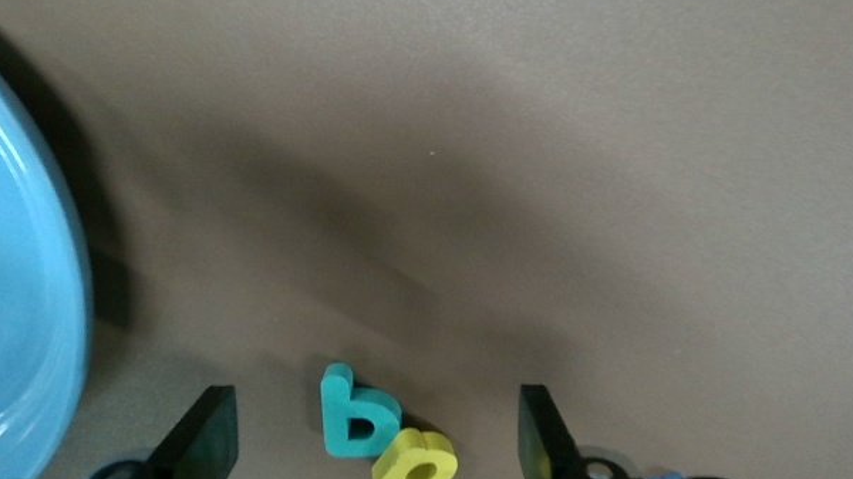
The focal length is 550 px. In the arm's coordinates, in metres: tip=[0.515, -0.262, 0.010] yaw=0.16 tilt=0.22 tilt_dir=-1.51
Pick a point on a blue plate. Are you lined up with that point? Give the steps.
Blue plate: at (20, 263)
Going straight down, the gripper lands at: (381, 368)
Error right in the picture ≈ -0.109 m
Error up in the picture ≈ 0.041 m
Picture right, in the arm's axes = (cos(yaw), sin(yaw)) = (cos(0.16), sin(0.16)) = (0.987, 0.159)
Picture up, in the arm's axes = (-sin(yaw), cos(yaw)) = (-0.159, 0.987)
Move = error right × picture right + error up × picture up = -0.109 × (0.987, 0.159) + 0.041 × (-0.159, 0.987) = (-0.114, 0.023) m
Goal = tip + move = (0.515, -0.262) + (-0.114, 0.023) = (0.401, -0.239) m
Length of the move = √((-0.114)² + 0.023²) = 0.116 m
Lined up (within 0.02 m)? 0.116 ≥ 0.02, so no
